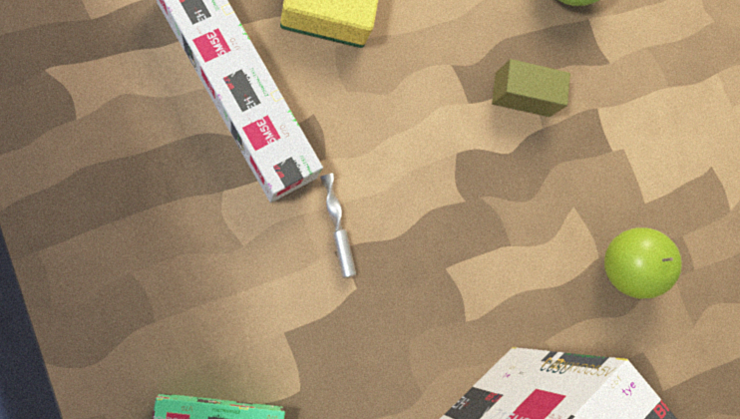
The straight-line distance between the box at x=237, y=81 and the block at x=531, y=88 is 24 centimeters.
The box at x=237, y=81 is at a depth of 49 centimeters.
Seen from the camera, the block at x=531, y=88 lies at a depth of 55 centimeters.
Between the spot at x=350, y=386 and the spot at x=430, y=77, the distance is 27 centimeters.
In this image, the spot at x=732, y=102 is behind the spot at x=512, y=330 by roughly 8 centimeters.
A straight line from the spot at x=566, y=168 to the spot at x=585, y=373 would be 23 centimeters long.
Subtracting the depth of the spot at x=585, y=373 from that of the spot at x=430, y=77 gives 16 centimeters.
The depth at the spot at x=195, y=54 is 48 centimeters.
